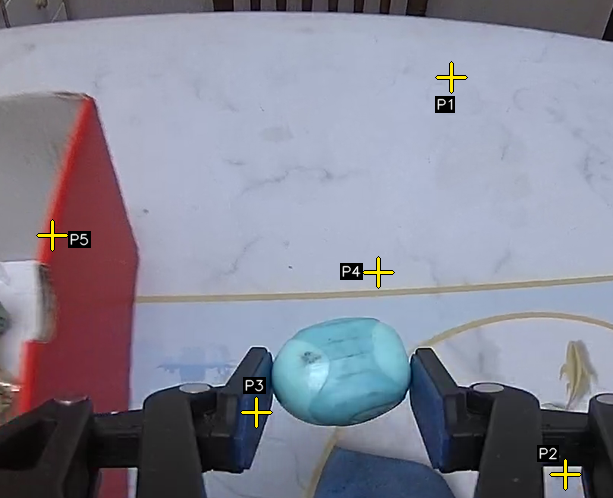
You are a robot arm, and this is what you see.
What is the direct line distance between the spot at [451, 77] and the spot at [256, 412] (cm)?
In the real scene, the spot at [451, 77] and the spot at [256, 412] are separated by 38 centimeters, point to point.
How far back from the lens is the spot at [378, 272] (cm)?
The distance between the lens and the spot at [378, 272] is 31 centimeters.
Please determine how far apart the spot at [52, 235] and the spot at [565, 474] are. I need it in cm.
The 3D distance between the spot at [52, 235] and the spot at [565, 474] comes to 24 centimeters.
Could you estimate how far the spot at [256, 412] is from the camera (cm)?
From where the picture was taken, the spot at [256, 412] is about 12 centimeters away.
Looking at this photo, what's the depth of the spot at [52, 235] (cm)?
The image puts the spot at [52, 235] at a depth of 18 centimeters.
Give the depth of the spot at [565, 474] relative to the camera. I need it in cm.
The image puts the spot at [565, 474] at a depth of 23 centimeters.
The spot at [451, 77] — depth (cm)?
In camera coordinates, the spot at [451, 77] has a depth of 43 centimeters.
